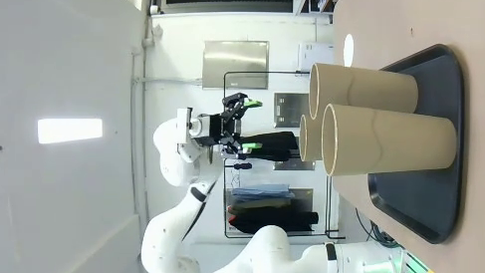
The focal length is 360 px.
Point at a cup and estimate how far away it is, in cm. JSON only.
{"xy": [363, 141], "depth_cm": 38.8}
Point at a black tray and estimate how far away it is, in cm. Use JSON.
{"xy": [421, 199], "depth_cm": 50.9}
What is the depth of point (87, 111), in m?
2.781
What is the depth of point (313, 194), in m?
4.215
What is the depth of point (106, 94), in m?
3.130
